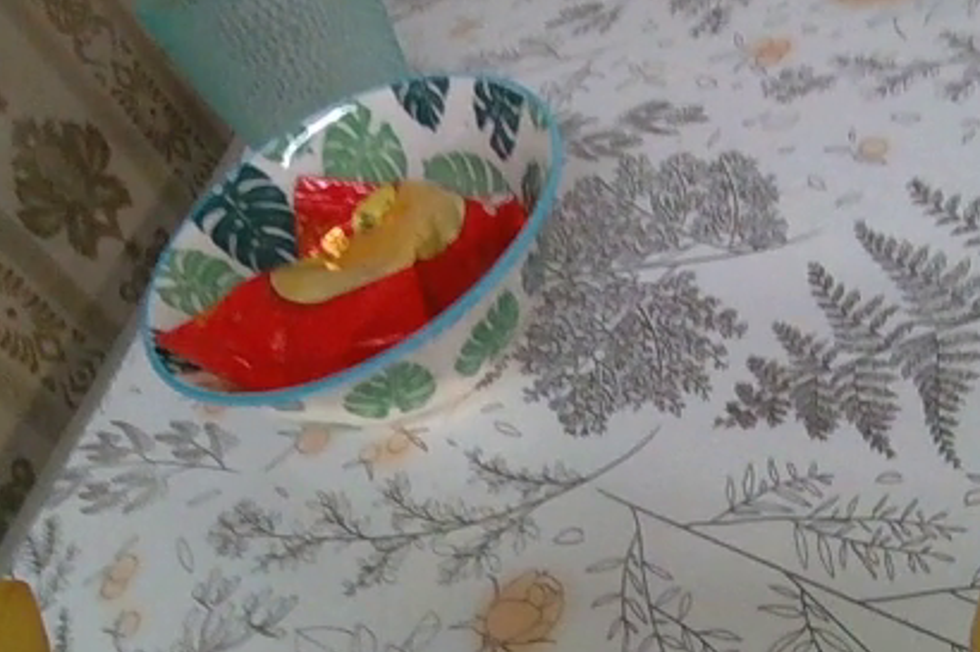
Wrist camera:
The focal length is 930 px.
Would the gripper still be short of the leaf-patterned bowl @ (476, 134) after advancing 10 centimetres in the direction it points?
Yes

